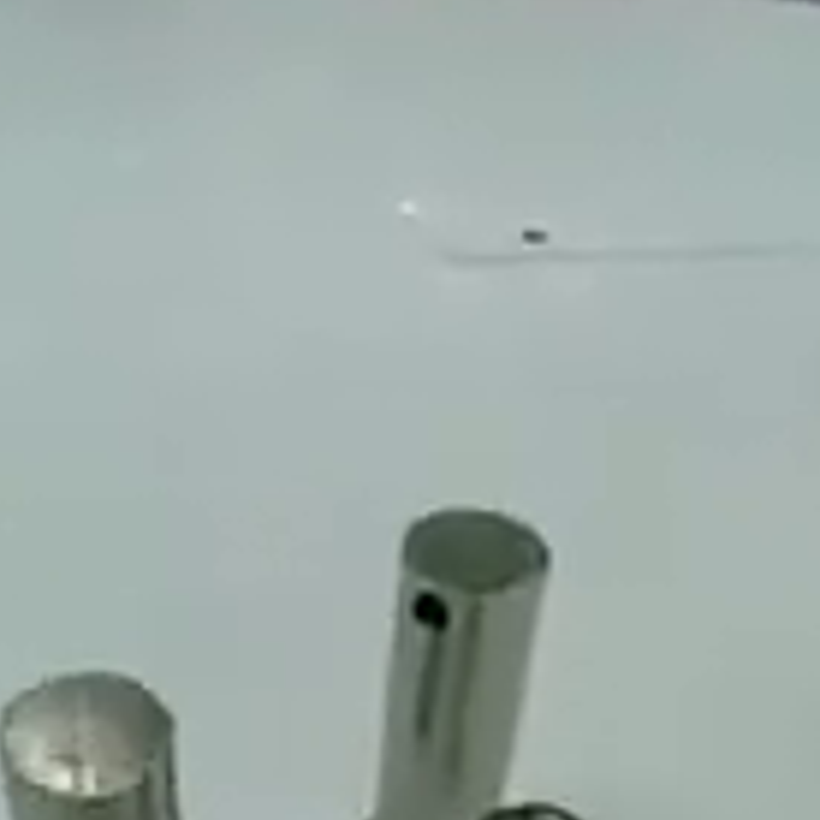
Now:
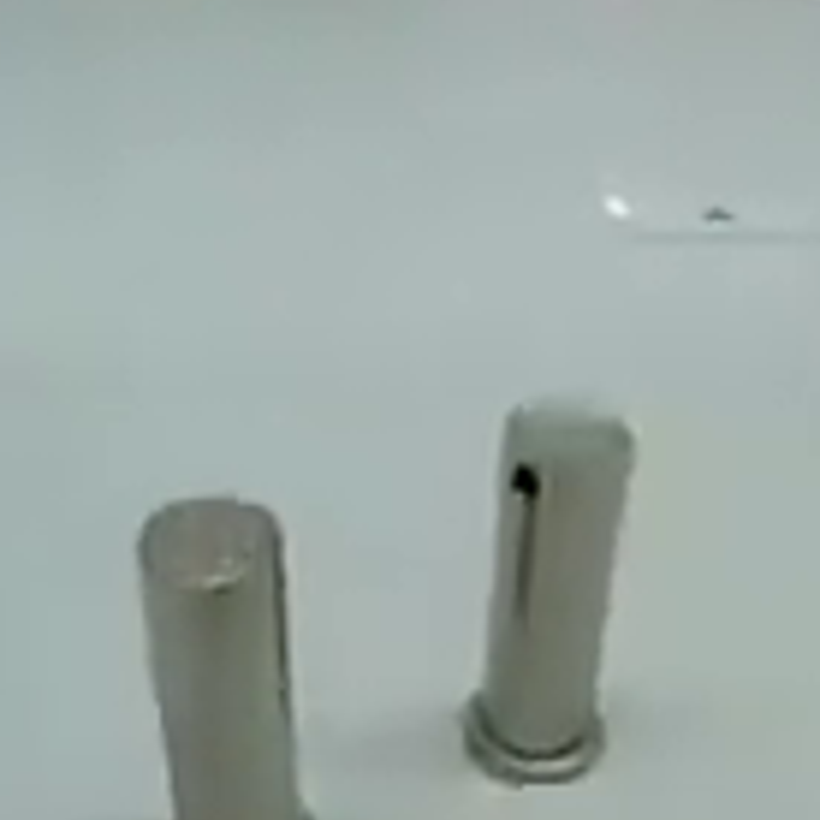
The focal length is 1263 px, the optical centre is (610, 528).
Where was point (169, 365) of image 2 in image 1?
out of view
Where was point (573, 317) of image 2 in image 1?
[398, 360]
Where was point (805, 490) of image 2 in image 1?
[669, 546]
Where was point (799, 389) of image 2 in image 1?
[645, 429]
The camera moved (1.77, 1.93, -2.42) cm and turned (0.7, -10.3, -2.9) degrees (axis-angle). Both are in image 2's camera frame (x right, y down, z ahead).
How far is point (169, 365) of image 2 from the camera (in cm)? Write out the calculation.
Match in image 1: out of view, so can't triangulate
Depth by eye: about 32.3 cm
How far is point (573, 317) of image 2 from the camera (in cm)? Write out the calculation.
Match in image 1: (398, 360)
Lens distortion: small
Without the rotation = (398, 360) rotated by (-0.7, 10.3, 2.9) degrees = (635, 373)
Parallax in x = 635 - 573 = 62 px
Pixels from centre = 635 - 610 = 25 px
Depth = (focal length * move right - pixels from centre * move ahead) / parallax = (1263 * 1.77 - 25 * (-2.42)) / 62 = (2235.51 - (-60.5)) / 62 = 2296.01 / 62 = 37.0 cm
